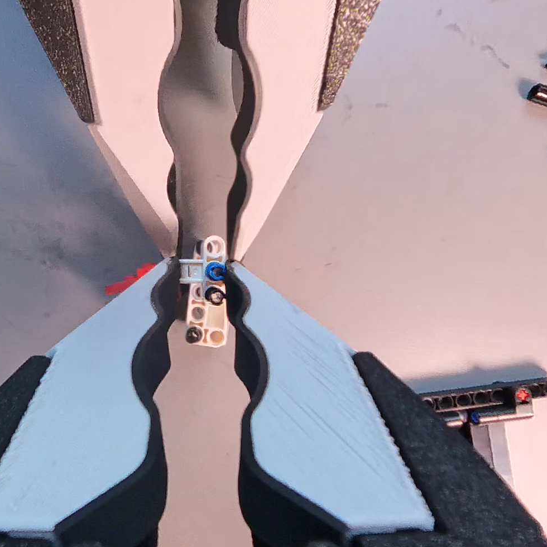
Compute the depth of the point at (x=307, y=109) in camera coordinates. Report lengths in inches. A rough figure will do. About 6 inches
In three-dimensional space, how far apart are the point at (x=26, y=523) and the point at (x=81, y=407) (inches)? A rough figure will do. About 1 inch
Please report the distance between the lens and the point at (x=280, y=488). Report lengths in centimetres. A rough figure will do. About 7 centimetres
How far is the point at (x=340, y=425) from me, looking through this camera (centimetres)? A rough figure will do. About 8 centimetres
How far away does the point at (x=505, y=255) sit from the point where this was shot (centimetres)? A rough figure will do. About 23 centimetres
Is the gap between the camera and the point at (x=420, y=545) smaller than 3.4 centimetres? No
